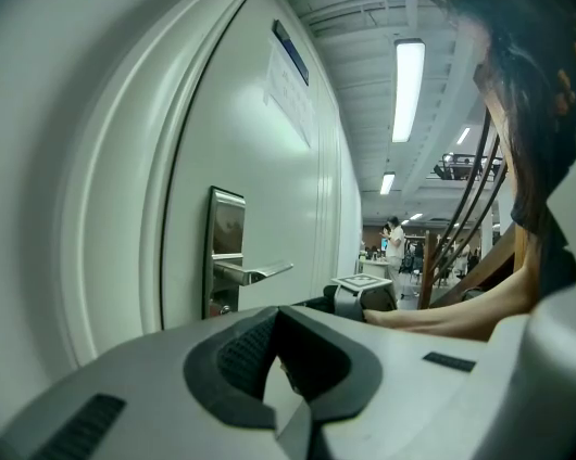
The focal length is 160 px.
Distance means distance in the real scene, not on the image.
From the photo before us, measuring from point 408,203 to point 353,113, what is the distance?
369.2 centimetres

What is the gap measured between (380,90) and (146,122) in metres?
1.969

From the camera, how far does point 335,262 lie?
992 mm

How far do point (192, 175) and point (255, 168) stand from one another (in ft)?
0.471

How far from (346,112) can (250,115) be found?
6.180 ft

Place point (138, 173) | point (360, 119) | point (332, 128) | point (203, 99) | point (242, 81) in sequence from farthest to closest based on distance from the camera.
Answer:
point (360, 119)
point (332, 128)
point (242, 81)
point (203, 99)
point (138, 173)

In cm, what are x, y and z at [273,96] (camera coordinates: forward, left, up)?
(34.7, 3.2, 34.3)

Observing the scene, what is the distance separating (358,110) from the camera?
5.038 feet

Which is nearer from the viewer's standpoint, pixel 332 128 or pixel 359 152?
pixel 332 128

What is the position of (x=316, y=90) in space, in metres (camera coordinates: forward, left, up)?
(0.663, -0.153, 0.689)

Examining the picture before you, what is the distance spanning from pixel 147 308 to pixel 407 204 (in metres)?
5.402

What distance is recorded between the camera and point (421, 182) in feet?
9.871

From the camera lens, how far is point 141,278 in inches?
5.43

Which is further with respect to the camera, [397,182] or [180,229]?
[397,182]

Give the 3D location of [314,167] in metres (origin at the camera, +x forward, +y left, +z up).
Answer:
(0.624, -0.107, 0.247)

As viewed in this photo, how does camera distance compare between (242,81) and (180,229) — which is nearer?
(180,229)

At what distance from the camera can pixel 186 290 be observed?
0.189 meters

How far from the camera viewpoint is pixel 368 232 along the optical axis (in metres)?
4.350

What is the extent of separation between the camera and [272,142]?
35.7 cm

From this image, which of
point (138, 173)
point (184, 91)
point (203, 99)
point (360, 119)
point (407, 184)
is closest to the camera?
point (138, 173)

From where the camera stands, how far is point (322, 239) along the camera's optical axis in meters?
0.751

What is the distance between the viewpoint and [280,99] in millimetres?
381

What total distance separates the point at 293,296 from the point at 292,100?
629mm
